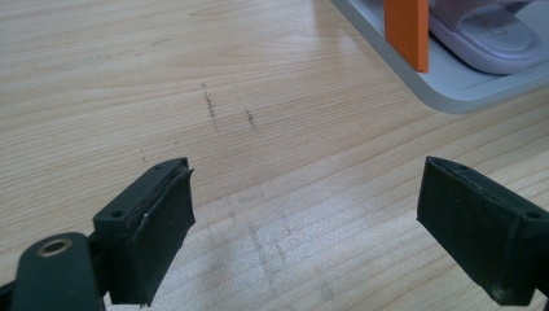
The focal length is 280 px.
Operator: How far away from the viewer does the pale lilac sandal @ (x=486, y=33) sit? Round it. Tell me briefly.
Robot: The depth is 7 in.
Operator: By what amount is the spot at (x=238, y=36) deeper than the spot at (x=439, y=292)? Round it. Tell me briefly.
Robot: Estimated 3 in.
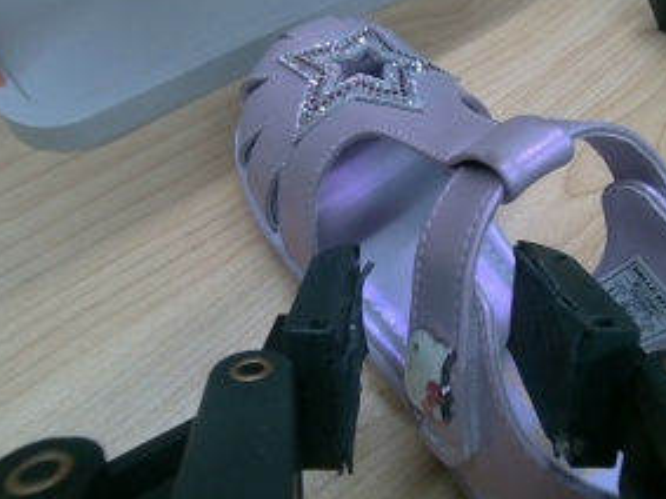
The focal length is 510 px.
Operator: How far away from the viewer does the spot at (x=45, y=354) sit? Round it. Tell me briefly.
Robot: The depth is 6 in.
